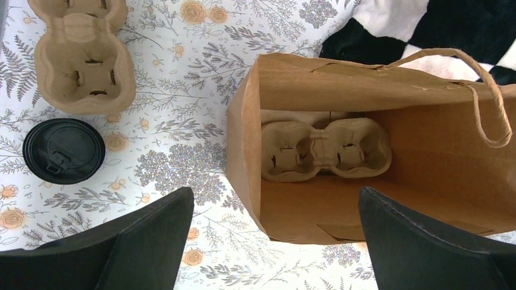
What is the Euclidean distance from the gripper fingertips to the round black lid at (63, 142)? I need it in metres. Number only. 0.395
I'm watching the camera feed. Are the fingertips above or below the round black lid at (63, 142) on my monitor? below
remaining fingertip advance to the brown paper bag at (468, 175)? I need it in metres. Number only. 0.103
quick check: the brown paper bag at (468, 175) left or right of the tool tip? right
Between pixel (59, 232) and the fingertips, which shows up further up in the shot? the fingertips
